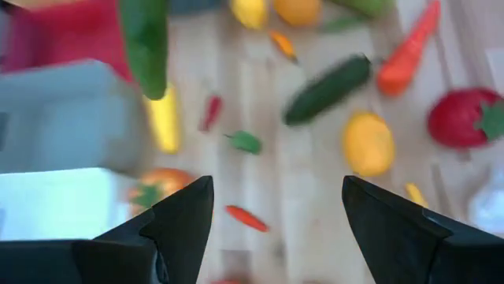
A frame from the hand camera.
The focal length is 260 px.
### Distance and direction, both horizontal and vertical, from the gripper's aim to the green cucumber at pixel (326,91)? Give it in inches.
right: 3.0 inches and up: 0.4 inches

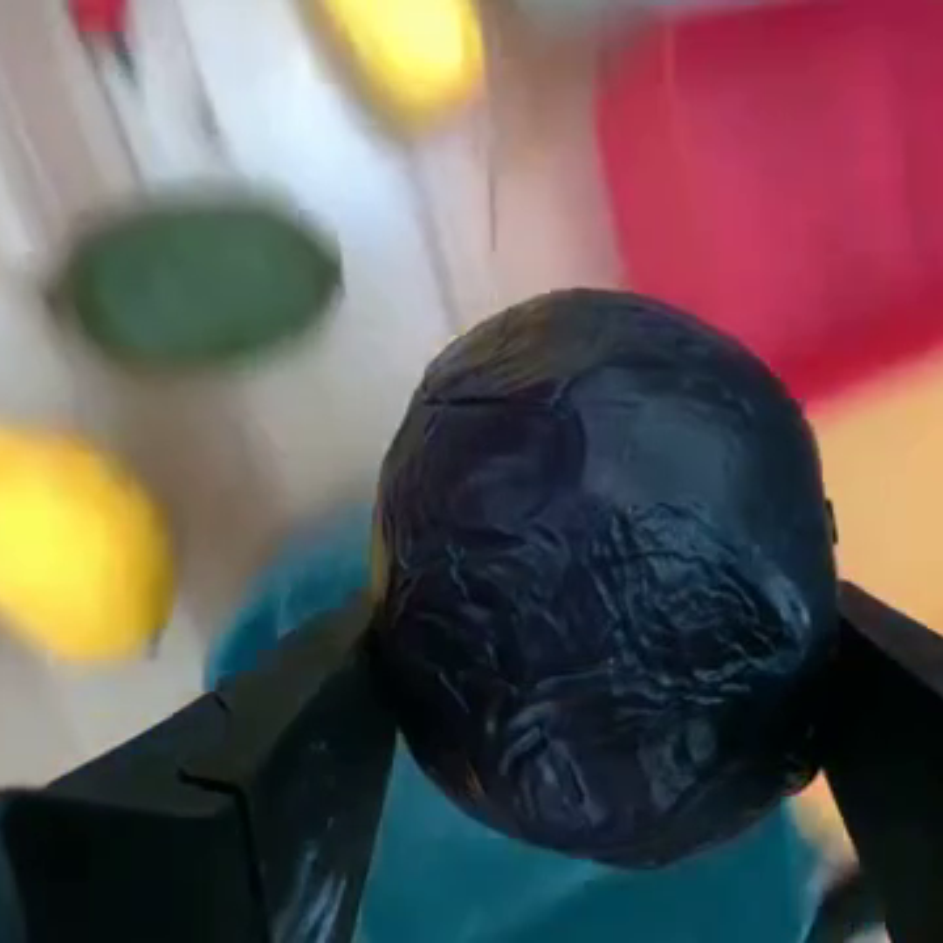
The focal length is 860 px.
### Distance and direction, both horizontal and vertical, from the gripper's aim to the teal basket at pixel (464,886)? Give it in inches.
left: 1.2 inches and down: 8.1 inches

